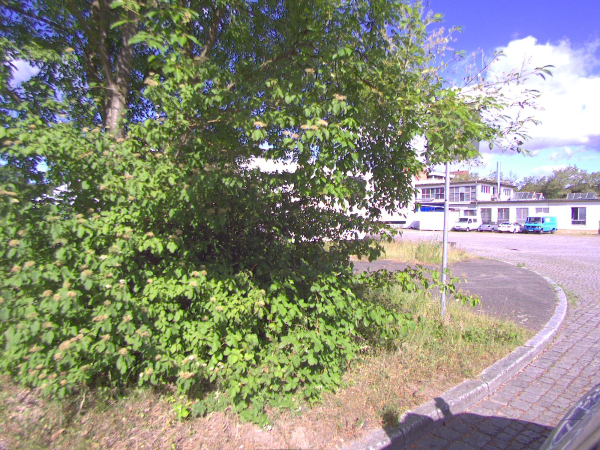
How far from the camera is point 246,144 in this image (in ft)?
12.5

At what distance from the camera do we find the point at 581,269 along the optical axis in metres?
12.2

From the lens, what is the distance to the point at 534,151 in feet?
9.62

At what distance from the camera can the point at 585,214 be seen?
155 ft

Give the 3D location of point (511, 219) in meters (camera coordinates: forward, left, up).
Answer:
(47.67, -26.42, 0.60)

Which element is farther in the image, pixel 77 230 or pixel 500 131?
pixel 500 131

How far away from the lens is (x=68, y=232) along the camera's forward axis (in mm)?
2162

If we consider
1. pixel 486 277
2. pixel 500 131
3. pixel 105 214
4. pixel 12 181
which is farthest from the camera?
pixel 486 277

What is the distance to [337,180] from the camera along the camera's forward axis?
8.29 feet

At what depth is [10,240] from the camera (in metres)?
2.15

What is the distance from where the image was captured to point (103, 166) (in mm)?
2678

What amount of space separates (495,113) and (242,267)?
4019 mm

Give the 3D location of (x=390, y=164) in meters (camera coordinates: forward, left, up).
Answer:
(3.00, -0.72, 0.47)

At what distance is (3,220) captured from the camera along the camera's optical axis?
211cm

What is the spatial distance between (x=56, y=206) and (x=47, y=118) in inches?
30.7

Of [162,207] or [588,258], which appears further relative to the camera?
[588,258]

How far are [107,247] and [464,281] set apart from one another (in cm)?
836

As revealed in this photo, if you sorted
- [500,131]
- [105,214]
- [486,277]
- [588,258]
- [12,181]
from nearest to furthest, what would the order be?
[12,181], [105,214], [500,131], [486,277], [588,258]

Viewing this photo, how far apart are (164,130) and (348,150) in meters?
1.20

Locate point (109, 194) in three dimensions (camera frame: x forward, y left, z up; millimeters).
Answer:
(2210, 1157, 178)

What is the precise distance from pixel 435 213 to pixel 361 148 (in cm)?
5543

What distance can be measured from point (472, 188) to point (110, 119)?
201 ft

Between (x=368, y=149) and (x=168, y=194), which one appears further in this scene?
(x=368, y=149)
